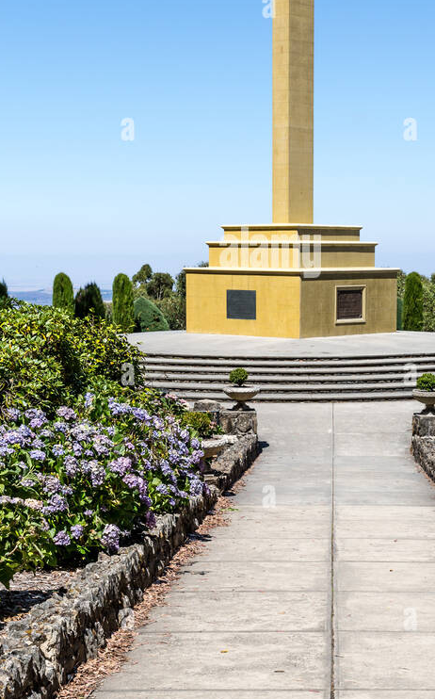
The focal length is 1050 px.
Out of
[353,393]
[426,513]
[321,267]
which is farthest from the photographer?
[321,267]

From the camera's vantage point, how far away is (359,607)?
8419 millimetres

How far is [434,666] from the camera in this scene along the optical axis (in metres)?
7.04

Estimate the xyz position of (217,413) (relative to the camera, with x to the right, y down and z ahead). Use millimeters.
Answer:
(-3, 1062, 17723)

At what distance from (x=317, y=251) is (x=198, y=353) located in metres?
5.37

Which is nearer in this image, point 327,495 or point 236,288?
point 327,495

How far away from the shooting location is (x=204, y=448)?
562 inches

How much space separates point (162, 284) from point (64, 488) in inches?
1519

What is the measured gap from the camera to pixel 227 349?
87.8ft

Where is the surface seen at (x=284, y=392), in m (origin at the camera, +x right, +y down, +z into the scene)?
(1.51, 0.95, 23.47)

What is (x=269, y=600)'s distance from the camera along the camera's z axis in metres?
8.63

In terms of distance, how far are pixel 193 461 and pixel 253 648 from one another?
4337 millimetres

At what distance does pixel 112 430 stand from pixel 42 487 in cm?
167

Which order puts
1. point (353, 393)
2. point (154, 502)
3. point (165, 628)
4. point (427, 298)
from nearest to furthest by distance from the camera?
1. point (165, 628)
2. point (154, 502)
3. point (353, 393)
4. point (427, 298)

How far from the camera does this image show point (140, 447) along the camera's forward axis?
1033cm

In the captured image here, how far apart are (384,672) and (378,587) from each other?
2129 mm

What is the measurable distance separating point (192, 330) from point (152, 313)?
5.91 meters

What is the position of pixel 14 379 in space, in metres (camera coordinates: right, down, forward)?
(-2.34, 0.34, 12.31)

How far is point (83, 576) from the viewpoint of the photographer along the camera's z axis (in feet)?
26.6

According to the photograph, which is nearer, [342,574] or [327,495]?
[342,574]

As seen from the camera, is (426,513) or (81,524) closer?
(81,524)

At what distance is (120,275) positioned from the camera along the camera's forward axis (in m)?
37.9

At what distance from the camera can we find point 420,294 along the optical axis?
126 feet
